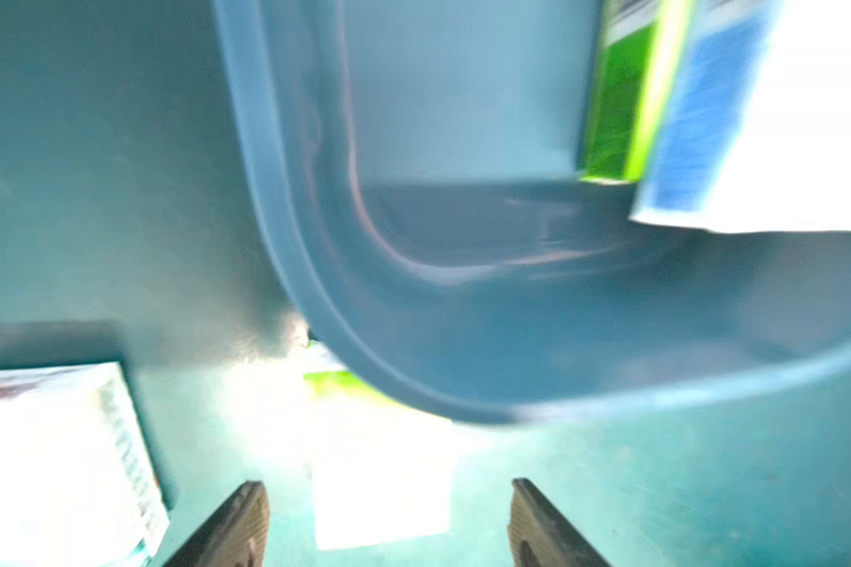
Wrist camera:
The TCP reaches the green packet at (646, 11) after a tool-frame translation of 66 mm to the right, 112 mm up and 44 mm forward.
